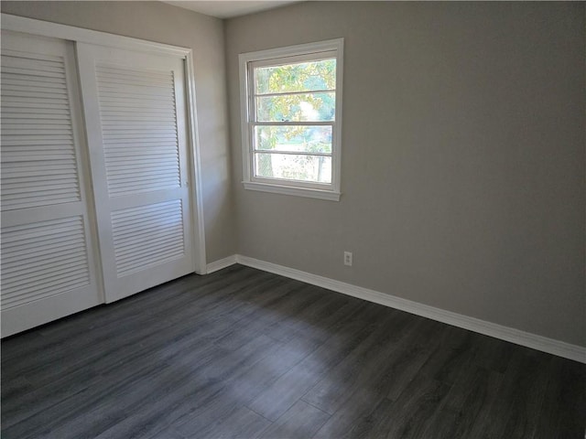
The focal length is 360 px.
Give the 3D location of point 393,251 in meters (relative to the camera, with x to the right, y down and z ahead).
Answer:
(0.81, 0.25, 2.92)

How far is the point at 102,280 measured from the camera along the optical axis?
294 cm

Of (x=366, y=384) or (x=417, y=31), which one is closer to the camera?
(x=366, y=384)

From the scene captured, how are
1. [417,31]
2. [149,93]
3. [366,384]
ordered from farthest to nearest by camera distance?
[149,93] > [417,31] > [366,384]

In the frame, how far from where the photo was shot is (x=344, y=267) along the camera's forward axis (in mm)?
3225

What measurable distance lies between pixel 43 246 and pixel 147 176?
95 cm

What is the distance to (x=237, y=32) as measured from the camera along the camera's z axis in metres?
3.43

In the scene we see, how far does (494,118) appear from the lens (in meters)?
2.32

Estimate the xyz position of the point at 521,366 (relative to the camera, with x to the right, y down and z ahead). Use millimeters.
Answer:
(1405, 904, 2227)

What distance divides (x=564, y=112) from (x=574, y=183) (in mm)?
419

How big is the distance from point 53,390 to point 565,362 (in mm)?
3073

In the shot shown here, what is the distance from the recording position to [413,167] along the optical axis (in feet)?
8.81

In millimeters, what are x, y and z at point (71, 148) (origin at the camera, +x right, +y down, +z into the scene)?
(-1615, -518, 2645)

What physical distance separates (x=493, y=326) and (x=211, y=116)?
9.80ft

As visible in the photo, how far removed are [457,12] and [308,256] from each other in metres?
2.22

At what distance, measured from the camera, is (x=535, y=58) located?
2.13m

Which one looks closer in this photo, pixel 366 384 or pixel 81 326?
pixel 366 384

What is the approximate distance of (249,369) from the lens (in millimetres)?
2223

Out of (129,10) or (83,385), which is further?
(129,10)

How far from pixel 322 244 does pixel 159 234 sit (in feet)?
4.91

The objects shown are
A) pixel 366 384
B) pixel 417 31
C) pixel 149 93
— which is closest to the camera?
pixel 366 384

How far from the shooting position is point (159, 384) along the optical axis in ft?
6.89

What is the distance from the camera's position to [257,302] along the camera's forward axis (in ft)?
10.1
